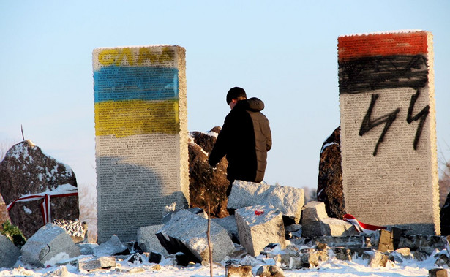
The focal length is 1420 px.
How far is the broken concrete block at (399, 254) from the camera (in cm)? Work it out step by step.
Edge pixels: (389, 259), (410, 252)
Real span ≈ 24.4 cm
Span in pixels = sqrt((410 - 389)^2 + (259 - 252)^2) = 22 px
Depth = focal length * real span / span in pixels = 1420 * 24.4 / 22 = 1574.9 cm
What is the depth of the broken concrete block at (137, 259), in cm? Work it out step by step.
Edge pixels: (126, 260), (147, 260)
Real span ≈ 23.1 cm
Span in pixels = 147 - 126 = 21 px
Depth = focal length * real span / span in pixels = 1420 * 23.1 / 21 = 1562.0 cm
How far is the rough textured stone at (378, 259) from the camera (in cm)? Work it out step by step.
Edge pixels: (368, 259), (388, 259)
Real span ≈ 19.6 cm
Span in pixels = 388 - 368 = 20 px
Depth = focal length * real span / span in pixels = 1420 * 19.6 / 20 = 1391.6 cm
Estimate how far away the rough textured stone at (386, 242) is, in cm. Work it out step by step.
Edge pixels: (384, 229), (384, 252)
Real span ≈ 26.0 cm
Span in pixels = 252 - 229 = 23 px
Depth = focal length * real span / span in pixels = 1420 * 26.0 / 23 = 1605.2 cm
